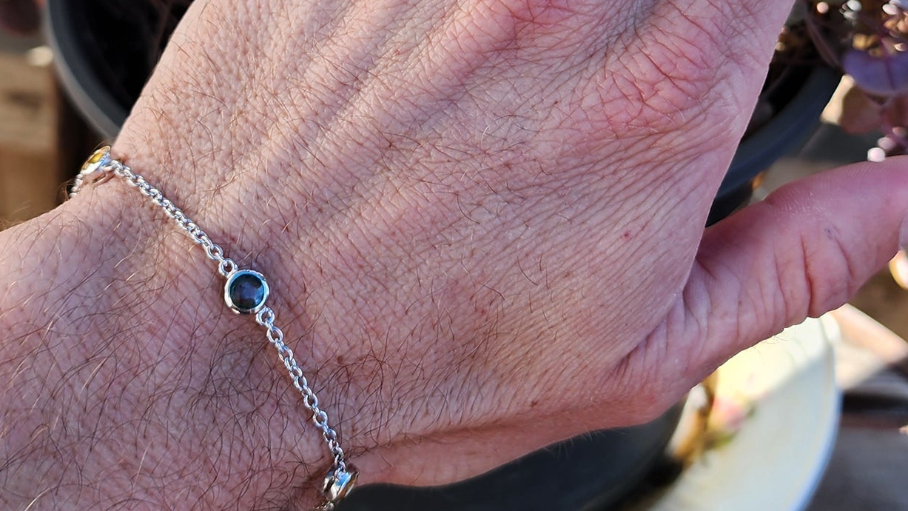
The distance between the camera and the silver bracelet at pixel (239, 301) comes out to 27.5 cm.
